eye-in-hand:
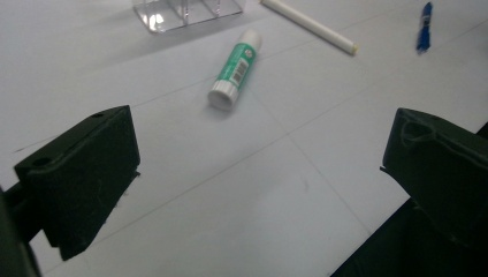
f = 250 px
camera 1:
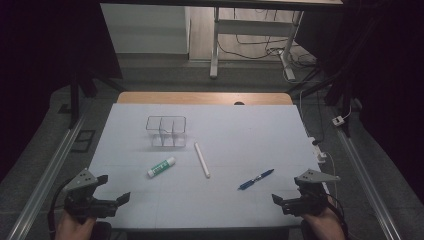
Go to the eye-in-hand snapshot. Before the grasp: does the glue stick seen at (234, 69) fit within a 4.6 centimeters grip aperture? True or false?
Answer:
True.
